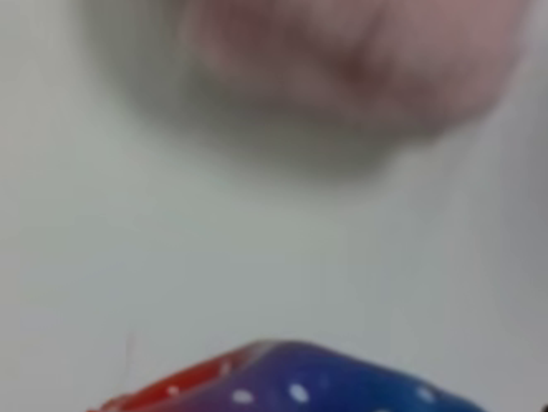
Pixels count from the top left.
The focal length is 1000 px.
viewer distance to the surface at (323, 219):
27.0 cm
camera depth of the surface at (206, 131):
26.6 cm
distance from camera to the surface at (441, 161):
27.3 cm
